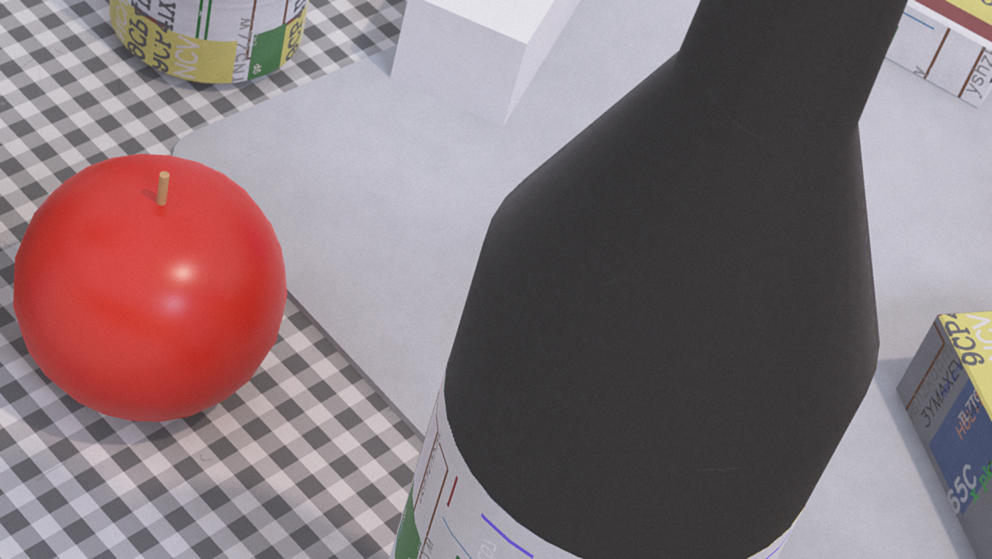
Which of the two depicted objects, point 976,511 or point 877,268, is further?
point 877,268

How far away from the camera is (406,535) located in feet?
1.378

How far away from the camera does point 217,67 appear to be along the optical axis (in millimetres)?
637

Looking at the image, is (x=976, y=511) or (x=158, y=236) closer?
(x=158, y=236)

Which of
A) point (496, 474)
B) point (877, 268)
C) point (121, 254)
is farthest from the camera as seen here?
point (877, 268)

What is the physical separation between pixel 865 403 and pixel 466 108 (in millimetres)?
162

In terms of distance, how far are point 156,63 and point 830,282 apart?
0.349 m

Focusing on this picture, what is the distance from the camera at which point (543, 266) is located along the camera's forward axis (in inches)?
13.69

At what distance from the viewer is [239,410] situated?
56.5 centimetres

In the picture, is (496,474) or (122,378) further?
(122,378)

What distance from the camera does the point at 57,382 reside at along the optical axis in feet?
1.741

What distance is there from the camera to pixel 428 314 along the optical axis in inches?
23.61

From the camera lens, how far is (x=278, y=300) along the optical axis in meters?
0.537

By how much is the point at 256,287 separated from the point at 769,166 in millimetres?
230

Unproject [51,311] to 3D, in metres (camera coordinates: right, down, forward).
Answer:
(-0.114, 0.008, 0.515)

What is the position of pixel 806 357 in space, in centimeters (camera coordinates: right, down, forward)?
(5.3, 1.3, 34.3)

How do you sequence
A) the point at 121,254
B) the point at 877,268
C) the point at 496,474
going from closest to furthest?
the point at 496,474 < the point at 121,254 < the point at 877,268

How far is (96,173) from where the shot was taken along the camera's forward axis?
0.529 m

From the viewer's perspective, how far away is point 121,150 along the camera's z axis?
2.042ft

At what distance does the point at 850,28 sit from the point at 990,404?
29.1 centimetres

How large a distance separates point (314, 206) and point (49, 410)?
112mm

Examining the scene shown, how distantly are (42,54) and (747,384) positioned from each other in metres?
0.368

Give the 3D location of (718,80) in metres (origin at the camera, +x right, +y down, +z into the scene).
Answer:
(0.035, -0.031, 0.317)
